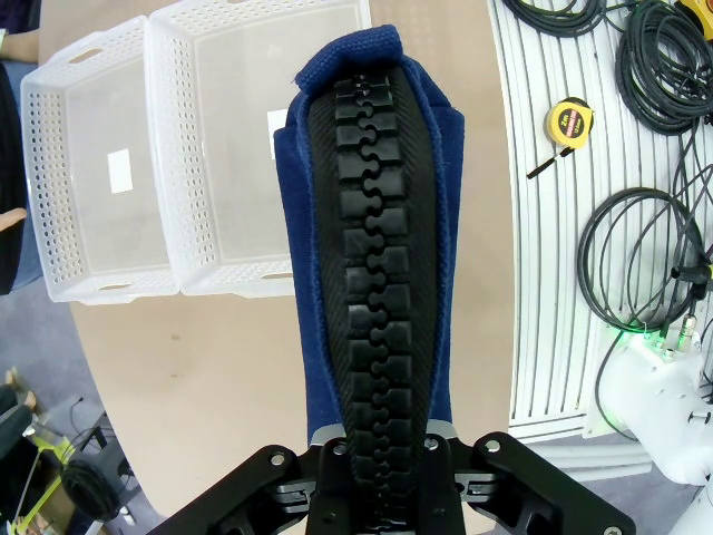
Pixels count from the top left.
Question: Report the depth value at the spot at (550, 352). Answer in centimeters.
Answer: 57.9 cm

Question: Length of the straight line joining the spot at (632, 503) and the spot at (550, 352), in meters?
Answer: 1.882 m

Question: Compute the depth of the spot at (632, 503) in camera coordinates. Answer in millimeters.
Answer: 1540 mm

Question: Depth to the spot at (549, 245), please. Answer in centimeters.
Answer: 53.5 cm

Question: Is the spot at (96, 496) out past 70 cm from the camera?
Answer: yes

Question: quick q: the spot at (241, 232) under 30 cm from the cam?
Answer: no

